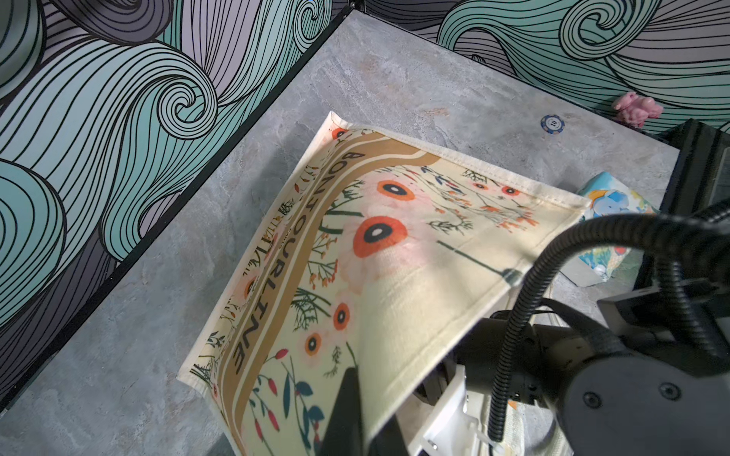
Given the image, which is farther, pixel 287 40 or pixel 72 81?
pixel 287 40

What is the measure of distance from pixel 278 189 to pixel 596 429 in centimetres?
47.0

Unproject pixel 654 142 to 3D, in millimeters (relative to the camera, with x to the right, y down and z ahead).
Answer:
(544, -157, 471)

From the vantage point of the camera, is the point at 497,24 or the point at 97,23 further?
the point at 497,24

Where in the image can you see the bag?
(394, 244)

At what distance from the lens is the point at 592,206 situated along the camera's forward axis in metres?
0.376

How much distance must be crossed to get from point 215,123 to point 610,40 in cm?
73.6

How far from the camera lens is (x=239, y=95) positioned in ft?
1.673

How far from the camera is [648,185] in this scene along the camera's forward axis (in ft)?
1.464

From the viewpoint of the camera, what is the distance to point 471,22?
0.546m

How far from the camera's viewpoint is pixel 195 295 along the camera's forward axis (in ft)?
1.391

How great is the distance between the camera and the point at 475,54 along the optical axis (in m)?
0.589

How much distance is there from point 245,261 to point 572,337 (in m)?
0.378

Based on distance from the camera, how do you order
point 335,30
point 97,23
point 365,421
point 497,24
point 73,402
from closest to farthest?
point 365,421 → point 97,23 → point 73,402 → point 497,24 → point 335,30

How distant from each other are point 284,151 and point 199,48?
0.629 feet

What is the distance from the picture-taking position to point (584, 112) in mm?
495

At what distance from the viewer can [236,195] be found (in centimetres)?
47.3

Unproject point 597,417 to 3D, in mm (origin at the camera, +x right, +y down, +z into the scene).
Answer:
(113, 83, 122)
